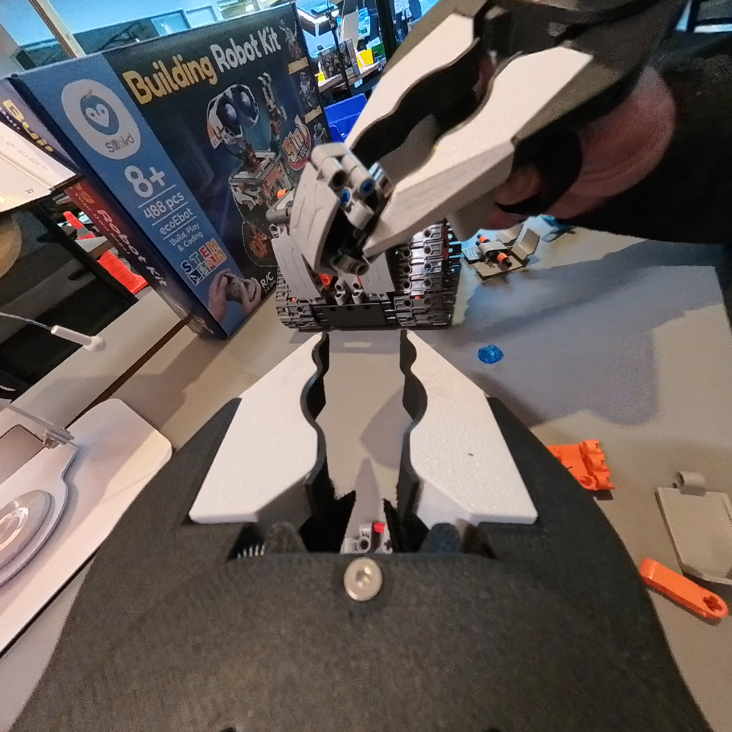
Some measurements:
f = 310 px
what depth is the blue kit box at column 166, row 190 at
Answer in a sentence.
The z-distance from the camera to the blue kit box at column 166, row 190 is 26.3 cm.
Checking: how far is the small grey sub-assembly at column 499, row 253 from my camera right now? Answer in a sentence.
In this image, the depth of the small grey sub-assembly at column 499, row 253 is roughly 28.5 cm.
How far from the camera would you say the orange block at column 582, row 463 is? Answer in a sentence.
The orange block at column 582, row 463 has a depth from the camera of 16.0 cm.
The flat grey panel at column 697, row 530 further away than the point at column 594, row 69?
Yes.
how far away is the orange beam at column 681, row 586 from the flat grey panel at column 697, row 530
Answer in a sentence.
distance from the flat grey panel at column 697, row 530 to the orange beam at column 681, row 586 is roughly 2.7 cm
how far past the orange beam at column 681, row 586 is the blue round stud at column 490, row 353, depth-wise
Answer in a sentence.
The camera's distance to the blue round stud at column 490, row 353 is greater than its distance to the orange beam at column 681, row 586 by 9.9 cm.
Depth-wise, which is further back, the tracked brick model at column 368, row 285 or the point at column 287, row 318? Answer in a sentence.
When the tracked brick model at column 368, row 285 and the point at column 287, row 318 are compared by camera distance, the farther is the point at column 287, row 318.
How far back from the point at column 323, row 731 is the point at column 378, row 101 along the optical axis? Answer in a sentence.
Depth-wise, the point at column 378, row 101 exceeds the point at column 323, row 731 by 9.9 cm.
